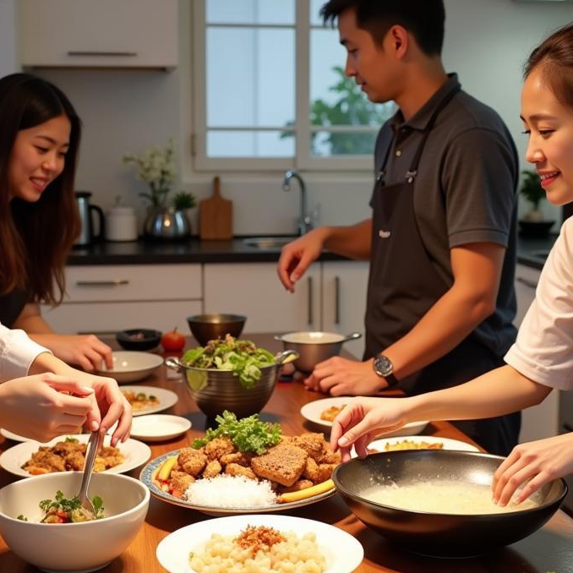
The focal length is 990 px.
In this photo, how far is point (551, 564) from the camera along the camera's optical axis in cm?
137

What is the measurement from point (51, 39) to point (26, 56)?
131 mm

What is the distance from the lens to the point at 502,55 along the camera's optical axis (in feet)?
16.3

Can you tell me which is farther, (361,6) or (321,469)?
(361,6)

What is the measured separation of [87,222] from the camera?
14.8 ft

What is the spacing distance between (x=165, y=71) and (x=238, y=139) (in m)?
0.51

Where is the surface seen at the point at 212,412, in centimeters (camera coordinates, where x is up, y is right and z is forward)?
(-26, -15, 205)

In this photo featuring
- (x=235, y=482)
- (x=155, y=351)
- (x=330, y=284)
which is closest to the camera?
(x=235, y=482)

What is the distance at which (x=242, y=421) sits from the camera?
1706 millimetres

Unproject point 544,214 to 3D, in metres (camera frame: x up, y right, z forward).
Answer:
(0.36, 1.30, 5.01)

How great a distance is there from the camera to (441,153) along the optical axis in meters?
2.46

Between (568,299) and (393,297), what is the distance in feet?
2.87

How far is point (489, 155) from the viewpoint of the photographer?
2399 mm

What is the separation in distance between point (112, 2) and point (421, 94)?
2.12 metres

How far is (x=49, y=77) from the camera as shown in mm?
4659

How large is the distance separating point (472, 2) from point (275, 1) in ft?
3.18

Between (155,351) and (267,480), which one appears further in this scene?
(155,351)

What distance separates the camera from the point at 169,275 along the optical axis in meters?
4.22

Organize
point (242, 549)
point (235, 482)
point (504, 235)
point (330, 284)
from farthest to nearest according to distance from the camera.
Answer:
point (330, 284)
point (504, 235)
point (235, 482)
point (242, 549)

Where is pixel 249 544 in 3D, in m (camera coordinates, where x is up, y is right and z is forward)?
(-0.35, -0.05, 1.31)

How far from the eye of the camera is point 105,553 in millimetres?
1301

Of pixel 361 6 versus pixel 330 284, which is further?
pixel 330 284

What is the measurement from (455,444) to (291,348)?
2.42 ft
